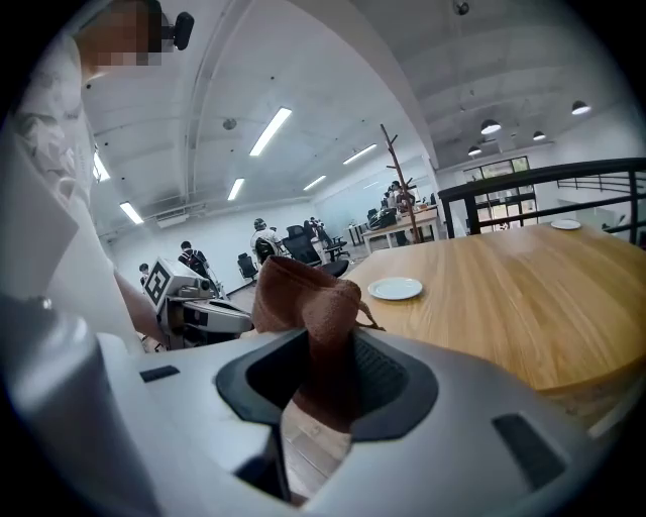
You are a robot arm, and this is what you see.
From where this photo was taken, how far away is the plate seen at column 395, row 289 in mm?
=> 435 mm
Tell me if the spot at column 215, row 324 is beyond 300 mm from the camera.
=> no
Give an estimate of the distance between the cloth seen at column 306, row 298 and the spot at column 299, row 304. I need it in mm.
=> 7 mm
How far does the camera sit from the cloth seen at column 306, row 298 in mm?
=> 106 mm
